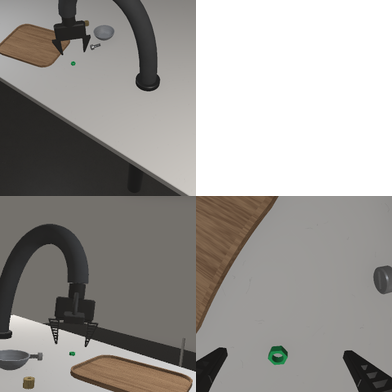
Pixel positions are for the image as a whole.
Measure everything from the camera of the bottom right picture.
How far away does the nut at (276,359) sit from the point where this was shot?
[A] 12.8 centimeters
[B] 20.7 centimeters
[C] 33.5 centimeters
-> A
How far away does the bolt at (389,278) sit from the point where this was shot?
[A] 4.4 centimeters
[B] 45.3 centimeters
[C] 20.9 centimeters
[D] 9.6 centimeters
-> D
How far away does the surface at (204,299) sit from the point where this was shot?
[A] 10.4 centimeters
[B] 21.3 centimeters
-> A
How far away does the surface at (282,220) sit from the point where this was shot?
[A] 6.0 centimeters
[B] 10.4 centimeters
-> B
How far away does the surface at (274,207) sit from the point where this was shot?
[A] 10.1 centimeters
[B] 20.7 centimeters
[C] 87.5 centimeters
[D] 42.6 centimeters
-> A
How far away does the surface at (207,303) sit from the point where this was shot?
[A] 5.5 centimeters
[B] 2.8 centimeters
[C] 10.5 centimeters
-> C
